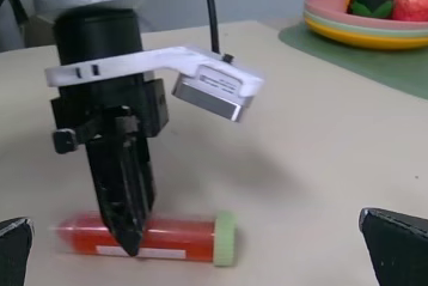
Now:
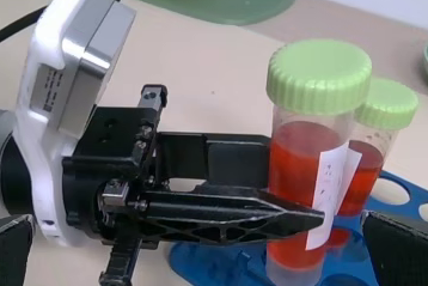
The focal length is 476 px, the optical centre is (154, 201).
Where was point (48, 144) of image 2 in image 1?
moved
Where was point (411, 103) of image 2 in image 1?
out of view
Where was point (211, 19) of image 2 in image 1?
[423, 96]
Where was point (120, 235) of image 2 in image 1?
moved
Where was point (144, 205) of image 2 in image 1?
moved
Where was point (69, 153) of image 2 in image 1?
moved
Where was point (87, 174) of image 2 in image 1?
moved
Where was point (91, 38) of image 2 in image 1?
moved
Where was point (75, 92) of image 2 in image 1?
moved
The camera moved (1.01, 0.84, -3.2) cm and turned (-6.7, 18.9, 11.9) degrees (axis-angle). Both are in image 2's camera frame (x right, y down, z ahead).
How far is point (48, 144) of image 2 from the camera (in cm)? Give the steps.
In image 1: it moved, so can't triangulate
Depth by eye ≈ 17.8 cm
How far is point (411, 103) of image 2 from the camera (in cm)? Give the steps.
In image 1: out of view, so can't triangulate
Depth by eye ≈ 22.6 cm
